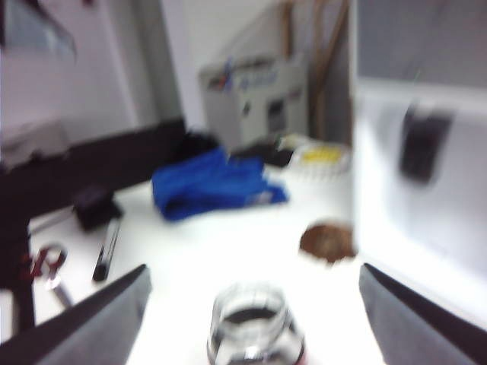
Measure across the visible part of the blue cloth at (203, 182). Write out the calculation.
True span ~ 19.3 cm
Edge pixels: (152, 192), (263, 172)
Span in the image = sqrt((263 - 152)**2 + (192 - 172)**2) = 113 px
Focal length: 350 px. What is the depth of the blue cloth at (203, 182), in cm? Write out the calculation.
Distance from the camera = focal length * true span / span in the image = 350 * 19.3 / 113 = 59.8 cm
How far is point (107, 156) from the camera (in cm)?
303.0
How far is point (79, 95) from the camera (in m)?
3.22
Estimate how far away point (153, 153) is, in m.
2.93
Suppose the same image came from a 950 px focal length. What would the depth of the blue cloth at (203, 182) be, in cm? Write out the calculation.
Distance from the camera = focal length * true span / span in the image = 950 * 19.3 / 113 = 162.3 cm
